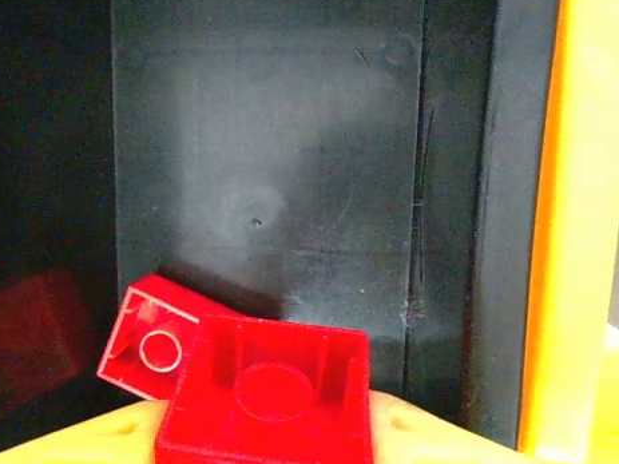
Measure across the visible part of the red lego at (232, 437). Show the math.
Physical size ~ 3.0 cm
Opposite edges: (157, 437), (370, 437)
Size in the image = 370 - 157 = 213 px
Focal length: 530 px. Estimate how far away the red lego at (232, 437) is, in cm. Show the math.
Depth = focal length * physical size / size in the image = 530 * 3.0 / 213 = 7.5 cm
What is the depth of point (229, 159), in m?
0.169
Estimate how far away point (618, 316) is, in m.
0.138
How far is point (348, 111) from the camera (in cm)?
16.1
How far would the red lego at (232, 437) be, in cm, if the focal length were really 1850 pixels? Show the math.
Depth = focal length * physical size / size in the image = 1850 * 3.0 / 213 = 26.1 cm
